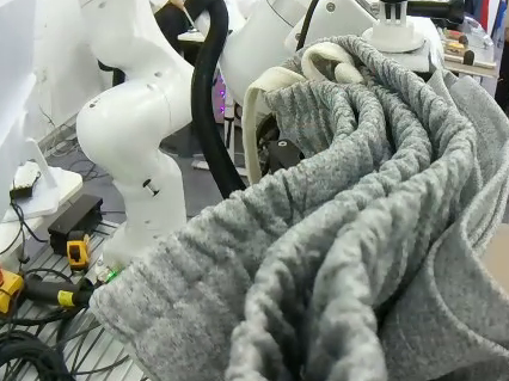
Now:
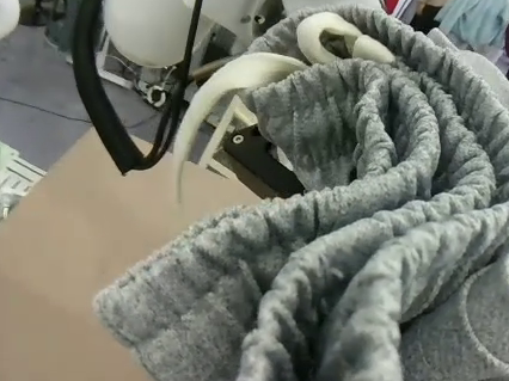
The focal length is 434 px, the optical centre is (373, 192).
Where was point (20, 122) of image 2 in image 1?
hidden
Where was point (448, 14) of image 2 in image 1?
out of view
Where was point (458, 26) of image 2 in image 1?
out of view
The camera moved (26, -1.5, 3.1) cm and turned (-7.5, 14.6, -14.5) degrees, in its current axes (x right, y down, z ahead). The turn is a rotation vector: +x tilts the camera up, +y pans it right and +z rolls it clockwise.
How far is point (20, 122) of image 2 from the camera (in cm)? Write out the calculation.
Match in image 1: hidden, so can't triangulate
Depth by eye ≈ 167.6 cm
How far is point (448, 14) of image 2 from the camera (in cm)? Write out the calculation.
Match in image 1: out of view, so can't triangulate
Depth by eye ≈ 345.1 cm
